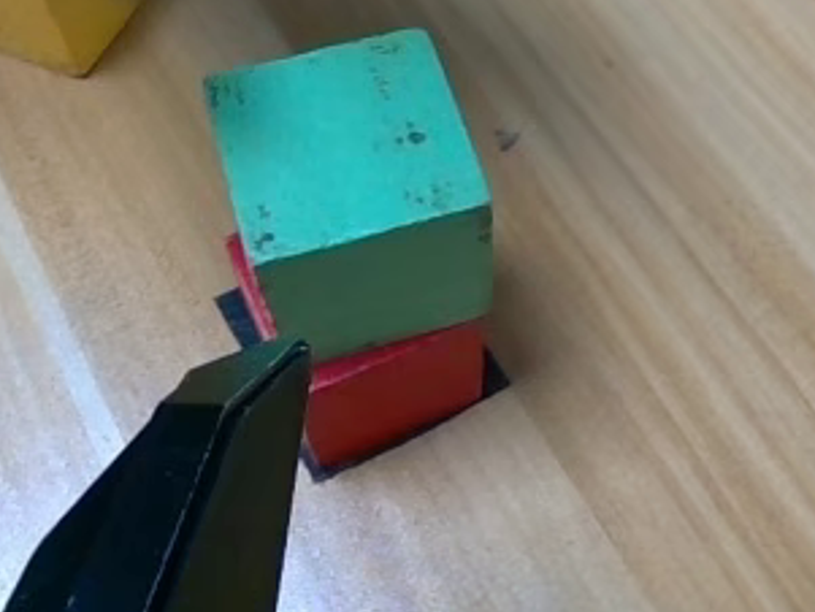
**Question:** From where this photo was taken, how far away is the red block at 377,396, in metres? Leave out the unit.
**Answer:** 0.223

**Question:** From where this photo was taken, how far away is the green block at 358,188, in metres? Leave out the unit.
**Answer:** 0.181

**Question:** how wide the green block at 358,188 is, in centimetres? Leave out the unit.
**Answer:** 4.1

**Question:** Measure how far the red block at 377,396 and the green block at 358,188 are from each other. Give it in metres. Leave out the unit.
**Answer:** 0.056

